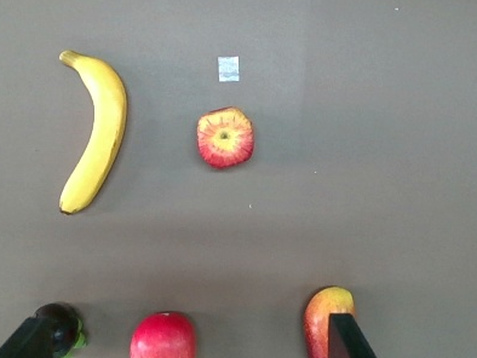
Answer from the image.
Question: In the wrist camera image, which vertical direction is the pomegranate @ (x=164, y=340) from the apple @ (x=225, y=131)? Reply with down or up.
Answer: down

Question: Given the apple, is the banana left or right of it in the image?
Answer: left

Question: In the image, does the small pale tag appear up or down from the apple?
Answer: up

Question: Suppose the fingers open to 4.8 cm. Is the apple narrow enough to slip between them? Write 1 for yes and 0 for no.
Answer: 0

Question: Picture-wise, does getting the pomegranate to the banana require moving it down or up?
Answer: up

